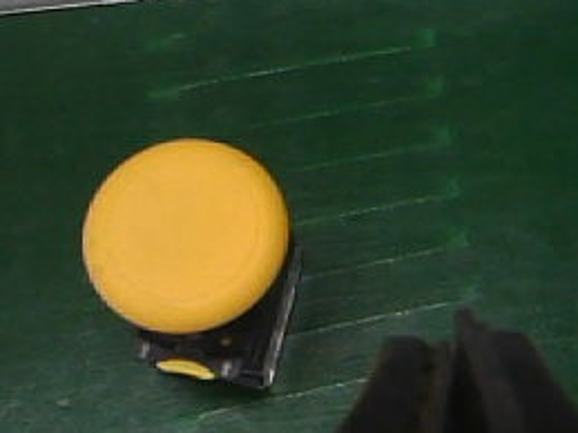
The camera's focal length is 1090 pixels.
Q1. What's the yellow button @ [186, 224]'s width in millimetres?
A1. Probably around 44 millimetres.

